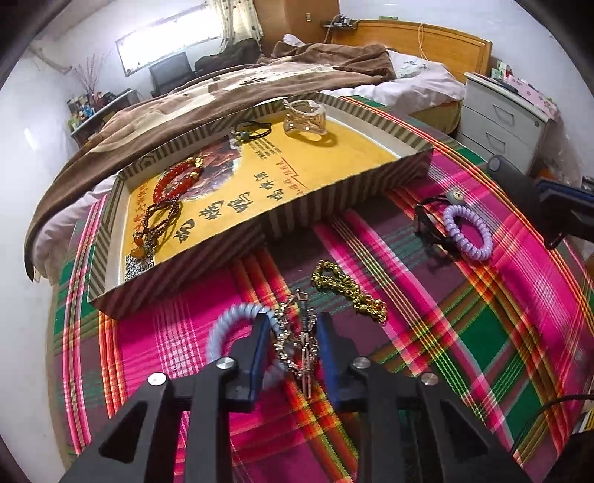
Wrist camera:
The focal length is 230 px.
Need depth of the desk at (x=483, y=334) from the camera. (in cm) Digits only.
Answer: 10.4
please estimate depth for the black hair clip at (x=423, y=223)
(in cm) Digits only.
Answer: 14.0
I'm wondering how far the striped shallow box at (x=315, y=200) is from the desk at (x=483, y=334). (in cm) Digits only.
Answer: 14.6
Depth to the striped shallow box at (x=315, y=200), please. (in cm) Digits only.
Answer: 14.9
